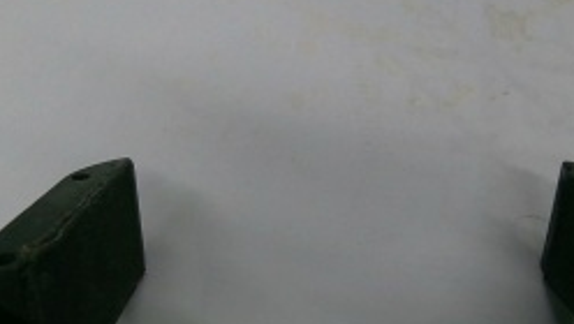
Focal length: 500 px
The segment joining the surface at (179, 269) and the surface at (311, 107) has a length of 2 inches.
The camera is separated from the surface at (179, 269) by 4 inches.
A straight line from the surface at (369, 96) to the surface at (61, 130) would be 3 inches long.
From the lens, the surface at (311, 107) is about 5 inches away.
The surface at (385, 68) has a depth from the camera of 5 inches.
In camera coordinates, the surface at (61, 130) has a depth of 5 inches.
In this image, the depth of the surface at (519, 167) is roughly 5 inches.
